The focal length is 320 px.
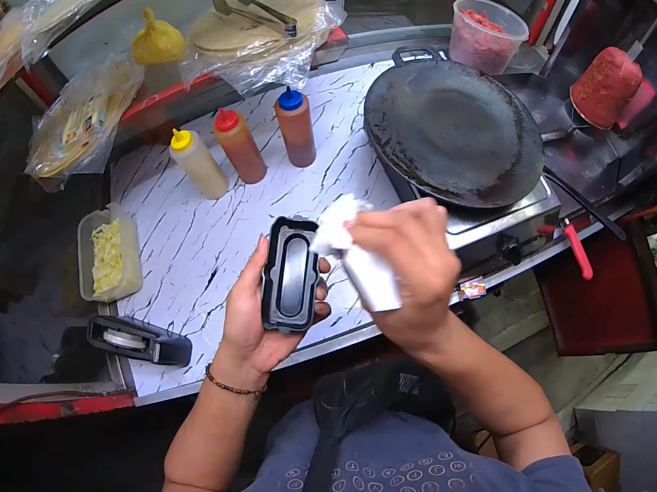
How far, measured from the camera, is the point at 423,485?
0.22 metres

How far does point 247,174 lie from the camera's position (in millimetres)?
631

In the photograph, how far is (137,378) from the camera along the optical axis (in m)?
0.53

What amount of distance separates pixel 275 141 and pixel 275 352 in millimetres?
512

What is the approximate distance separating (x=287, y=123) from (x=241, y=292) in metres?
0.35

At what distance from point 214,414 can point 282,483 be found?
4.09 inches

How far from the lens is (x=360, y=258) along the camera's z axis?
0.750ft

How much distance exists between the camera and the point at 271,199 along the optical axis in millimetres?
635

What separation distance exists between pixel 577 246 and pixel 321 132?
0.62 meters

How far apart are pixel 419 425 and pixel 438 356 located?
0.15 m

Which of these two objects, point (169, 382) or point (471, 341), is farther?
point (169, 382)

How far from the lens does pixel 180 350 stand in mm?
535

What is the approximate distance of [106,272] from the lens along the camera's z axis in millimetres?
573

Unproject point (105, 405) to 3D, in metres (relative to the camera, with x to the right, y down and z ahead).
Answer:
(-0.426, 0.293, 0.424)

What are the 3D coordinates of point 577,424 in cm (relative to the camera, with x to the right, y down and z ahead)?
(150.2, 106.6, 121.4)

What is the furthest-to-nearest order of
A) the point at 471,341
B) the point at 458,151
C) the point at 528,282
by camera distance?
1. the point at 528,282
2. the point at 458,151
3. the point at 471,341

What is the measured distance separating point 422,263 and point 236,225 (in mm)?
485

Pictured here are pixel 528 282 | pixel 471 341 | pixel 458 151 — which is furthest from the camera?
pixel 528 282

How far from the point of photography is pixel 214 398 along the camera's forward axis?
287 mm

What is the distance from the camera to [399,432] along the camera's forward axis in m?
0.33

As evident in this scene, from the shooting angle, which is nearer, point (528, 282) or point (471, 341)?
point (471, 341)

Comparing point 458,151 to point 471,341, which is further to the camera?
point 458,151

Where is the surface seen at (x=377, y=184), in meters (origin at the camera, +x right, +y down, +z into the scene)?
(0.099, -0.126, 0.633)
